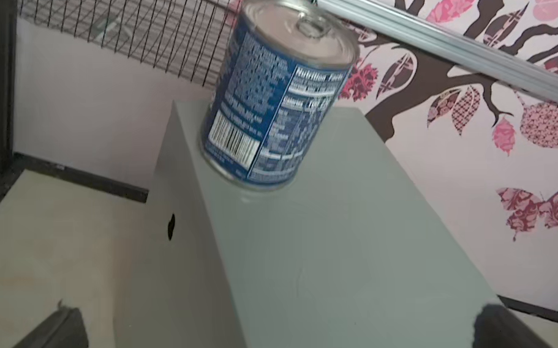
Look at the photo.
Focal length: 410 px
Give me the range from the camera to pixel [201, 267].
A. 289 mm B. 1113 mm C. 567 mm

A.

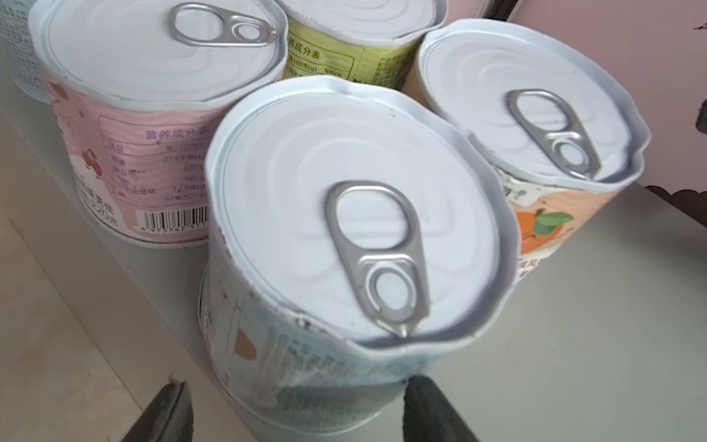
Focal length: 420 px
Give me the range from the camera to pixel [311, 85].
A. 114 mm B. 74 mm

A.

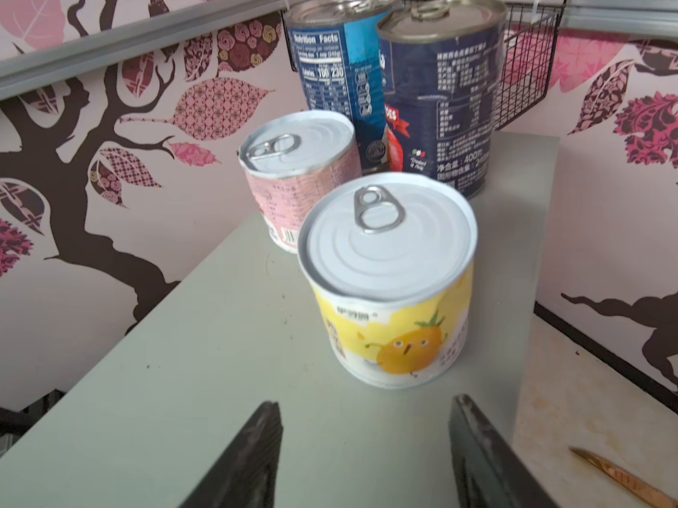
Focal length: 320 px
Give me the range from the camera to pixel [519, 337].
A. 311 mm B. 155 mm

B.

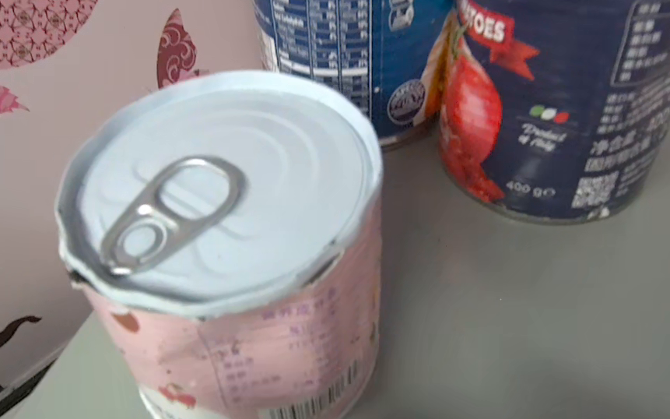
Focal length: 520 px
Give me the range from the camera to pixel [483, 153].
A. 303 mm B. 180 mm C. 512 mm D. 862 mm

B.

